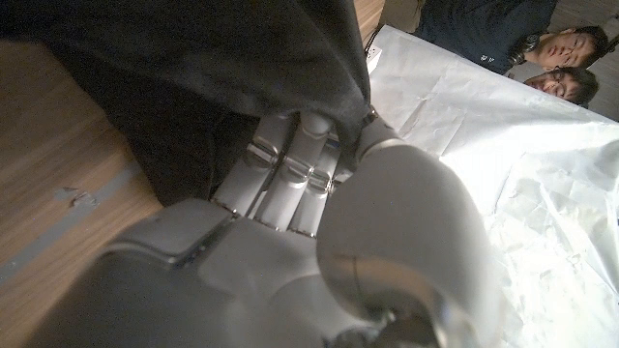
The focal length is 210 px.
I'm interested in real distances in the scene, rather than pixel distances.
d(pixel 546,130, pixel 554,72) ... 51 centimetres
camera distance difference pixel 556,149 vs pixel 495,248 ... 12 centimetres
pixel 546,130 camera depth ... 63 centimetres
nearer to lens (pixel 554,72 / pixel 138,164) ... Pixel 138,164
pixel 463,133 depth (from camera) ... 59 centimetres
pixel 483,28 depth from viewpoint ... 117 centimetres
